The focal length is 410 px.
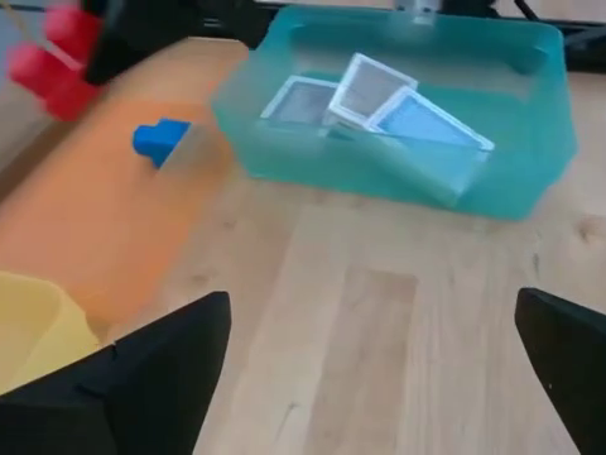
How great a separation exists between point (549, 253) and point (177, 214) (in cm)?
27.6

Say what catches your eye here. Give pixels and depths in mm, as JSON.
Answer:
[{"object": "blue brick", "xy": [159, 139], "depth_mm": 340}]

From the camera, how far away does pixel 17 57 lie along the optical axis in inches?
9.87

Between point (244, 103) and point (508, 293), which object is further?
point (244, 103)

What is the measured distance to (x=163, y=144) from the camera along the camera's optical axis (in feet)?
1.110

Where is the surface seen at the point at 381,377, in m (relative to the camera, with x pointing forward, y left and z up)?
(0.231, -0.045, -0.086)

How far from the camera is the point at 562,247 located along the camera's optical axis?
0.272 meters

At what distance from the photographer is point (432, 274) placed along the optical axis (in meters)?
0.270

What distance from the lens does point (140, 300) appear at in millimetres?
281

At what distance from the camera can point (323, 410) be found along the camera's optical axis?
0.224 meters

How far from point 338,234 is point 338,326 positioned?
0.239 ft

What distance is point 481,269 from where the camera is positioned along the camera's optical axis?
0.268 metres

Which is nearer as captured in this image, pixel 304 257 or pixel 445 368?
pixel 445 368

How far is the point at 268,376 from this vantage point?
0.787 feet

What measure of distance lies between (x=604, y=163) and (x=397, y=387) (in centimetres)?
25.7

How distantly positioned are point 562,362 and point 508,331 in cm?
17.3

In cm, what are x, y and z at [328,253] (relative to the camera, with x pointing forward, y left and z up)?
(29.0, -1.9, -1.8)
